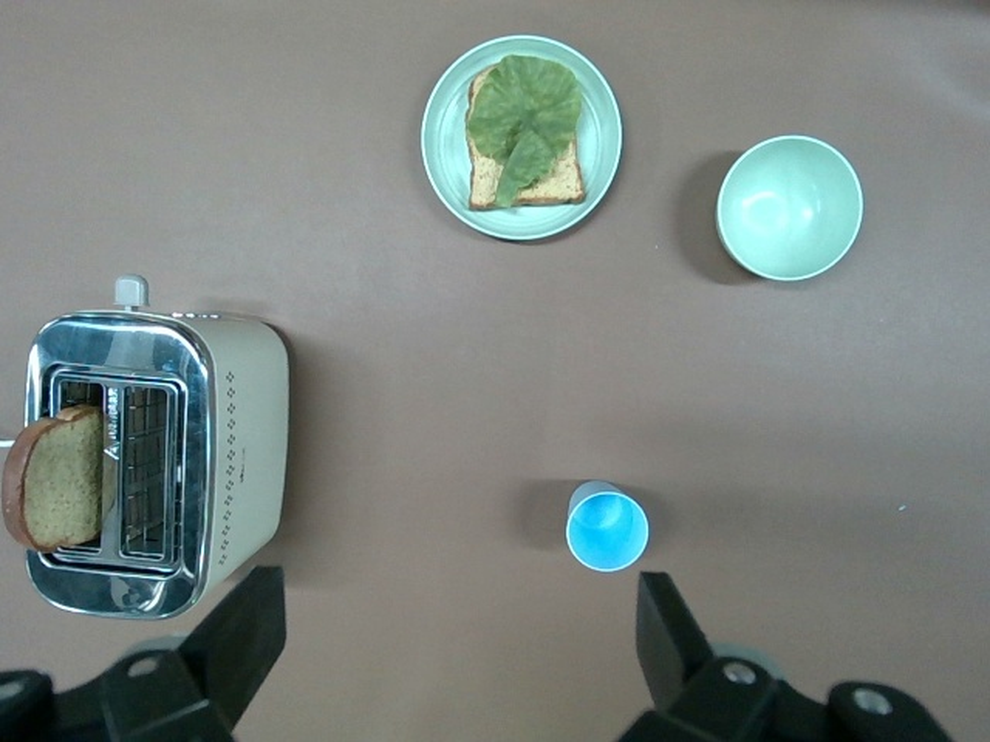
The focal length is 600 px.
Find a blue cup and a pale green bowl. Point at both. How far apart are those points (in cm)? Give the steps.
Blue cup: pixel (607, 521), depth: about 62.2 cm
Pale green bowl: pixel (789, 212), depth: about 59.9 cm
Offset in the image plane: about 36.3 cm
Depth offset = 62.2 - 59.9 = 2.3 cm
Straight-line distance = sqrt(offset in the image plane^2 + depth offset^2) = sqrt(36.3^2 + 2.3^2) = 36.4 cm
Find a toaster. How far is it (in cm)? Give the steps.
Pixel: (191, 385)
Opposite edges: (149, 619), (160, 314)
Size in the image = sqrt((160 - 149)^2 + (619 - 314)^2) = 305 px
True size: about 25.2 cm
Depth = focal length * true size / size in the image = 600 * 25.2 / 305 = 49.6 cm
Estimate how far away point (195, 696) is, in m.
0.100
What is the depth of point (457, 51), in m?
0.610
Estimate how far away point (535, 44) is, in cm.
59.1
